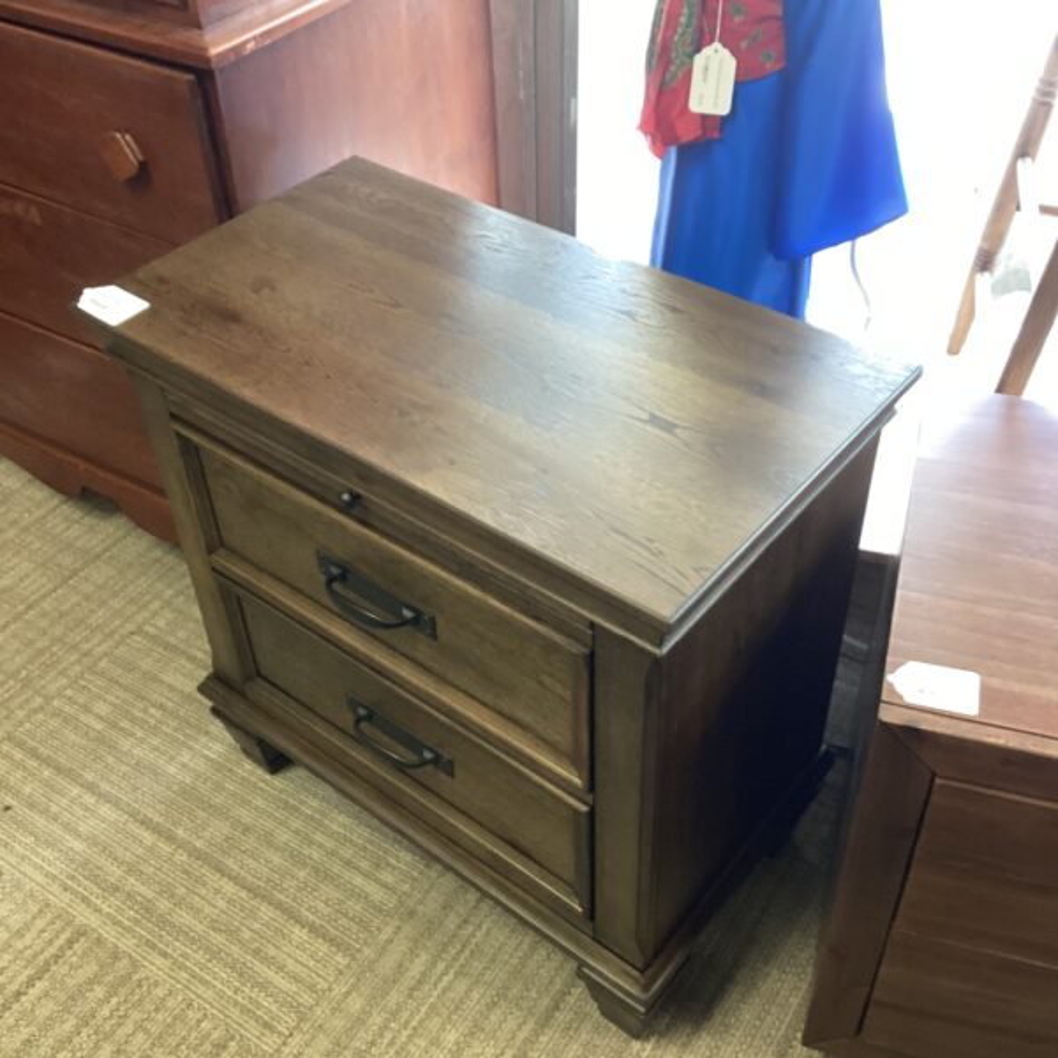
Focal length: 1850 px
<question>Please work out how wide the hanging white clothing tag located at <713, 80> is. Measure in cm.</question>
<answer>4.3cm</answer>
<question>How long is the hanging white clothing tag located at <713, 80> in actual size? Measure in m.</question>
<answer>0.073m</answer>
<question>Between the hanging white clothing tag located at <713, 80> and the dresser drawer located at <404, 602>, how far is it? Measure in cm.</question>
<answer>63.3cm</answer>
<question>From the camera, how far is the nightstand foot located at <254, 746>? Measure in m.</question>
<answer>2.108m</answer>
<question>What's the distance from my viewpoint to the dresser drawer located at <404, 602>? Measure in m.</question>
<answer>1.661m</answer>
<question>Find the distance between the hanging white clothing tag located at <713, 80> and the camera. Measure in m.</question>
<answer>1.868m</answer>
